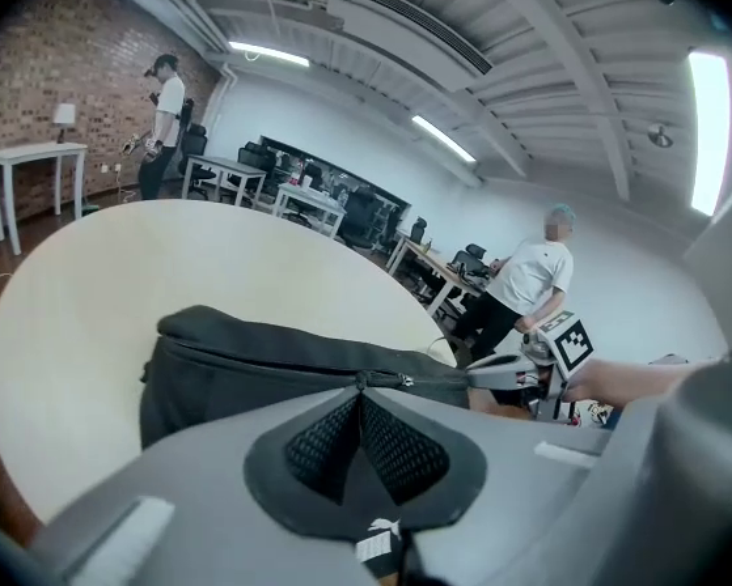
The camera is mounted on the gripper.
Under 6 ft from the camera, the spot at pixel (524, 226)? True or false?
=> False.
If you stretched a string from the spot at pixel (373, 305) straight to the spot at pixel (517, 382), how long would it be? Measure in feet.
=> 1.2 ft
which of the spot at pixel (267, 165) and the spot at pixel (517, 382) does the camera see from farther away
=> The spot at pixel (267, 165).
